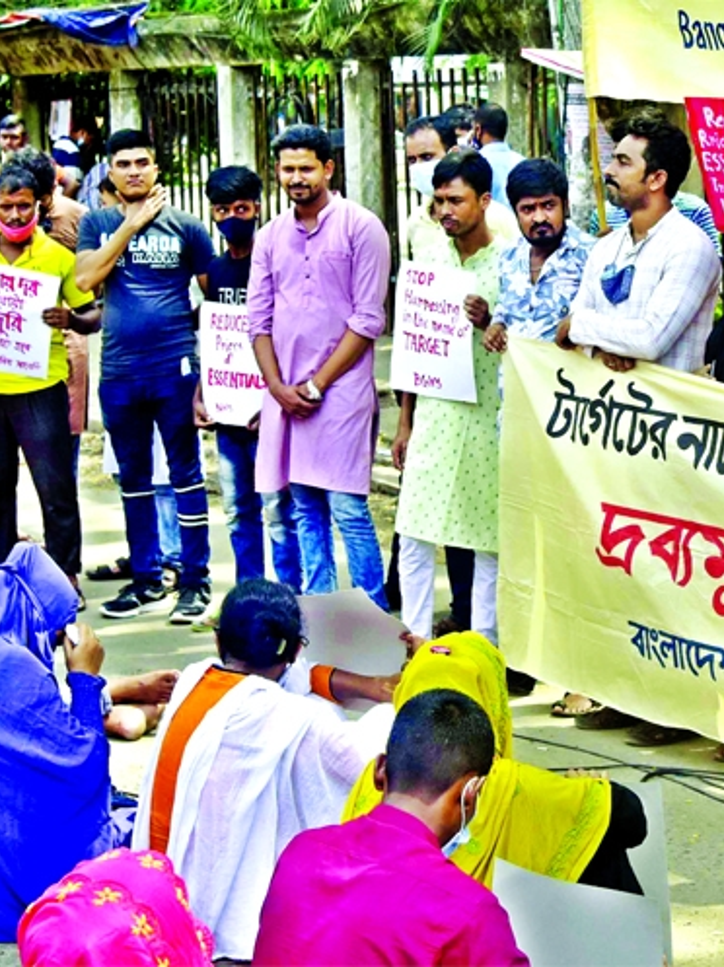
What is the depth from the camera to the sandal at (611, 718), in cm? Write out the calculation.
Opposite edges: (575, 719), (640, 719)
Actual size across the line of sight ≈ 22.5 cm
Apparent size = 640 − 575 = 65 px
Focal length ≈ 2050 px
Depth = focal length × actual size / apparent size = 2050 × 22.5 / 65 = 709.6 cm
